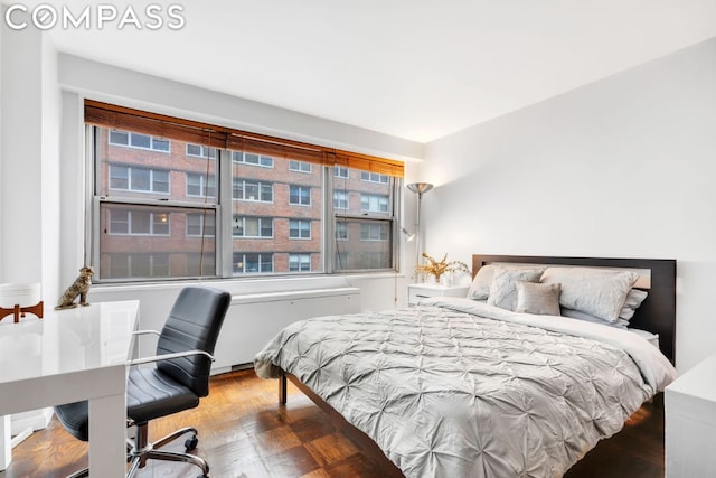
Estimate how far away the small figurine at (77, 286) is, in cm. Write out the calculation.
Endpoints: (89, 266), (60, 309)
Physical span ≈ 31.5 cm
Apparent span = √((89 - 60)² + (309 - 266)²) = 52 px
Focal length ≈ 340 px
Distance from the camera = focal length × physical span / apparent span = 340 × 31.5 / 52 = 206.0 cm
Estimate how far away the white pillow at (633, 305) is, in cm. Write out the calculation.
Endpoints: (641, 289), (623, 319)
Physical span ≈ 25.4 cm
Apparent span = √((641 - 623)² + (319 - 289)²) = 35 px
Distance from the camera = focal length × physical span / apparent span = 340 × 25.4 / 35 = 246.7 cm
